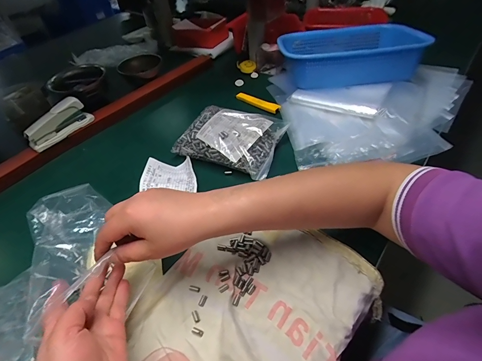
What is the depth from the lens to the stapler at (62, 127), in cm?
55.5
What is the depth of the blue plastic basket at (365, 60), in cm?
62.9
